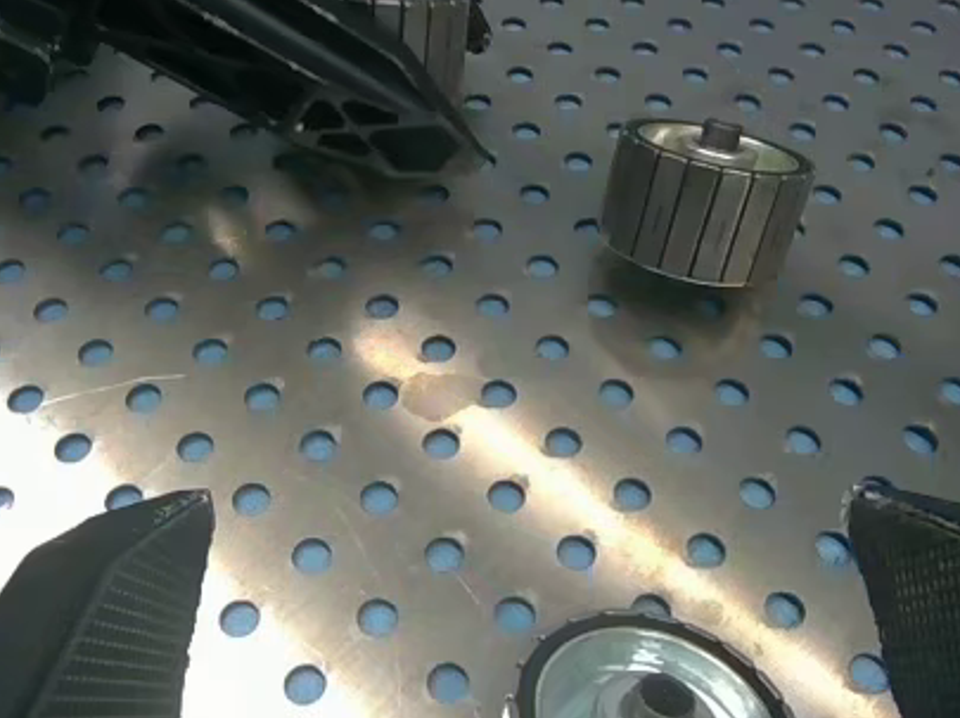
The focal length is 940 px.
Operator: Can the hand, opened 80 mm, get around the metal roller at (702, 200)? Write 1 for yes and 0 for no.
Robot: 1
